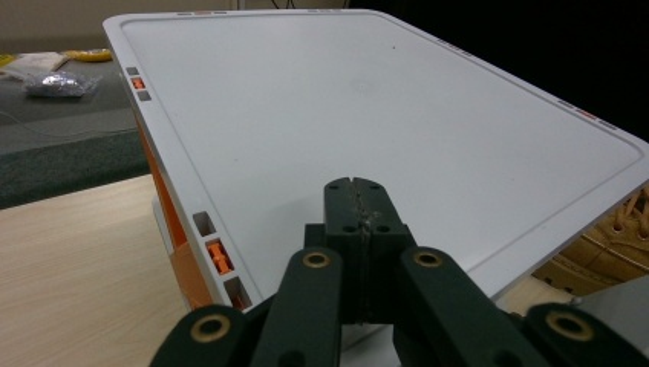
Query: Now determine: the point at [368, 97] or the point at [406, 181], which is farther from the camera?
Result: The point at [368, 97].
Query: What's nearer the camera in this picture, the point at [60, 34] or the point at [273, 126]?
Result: The point at [273, 126].
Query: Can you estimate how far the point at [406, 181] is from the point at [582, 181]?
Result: About 92 mm.
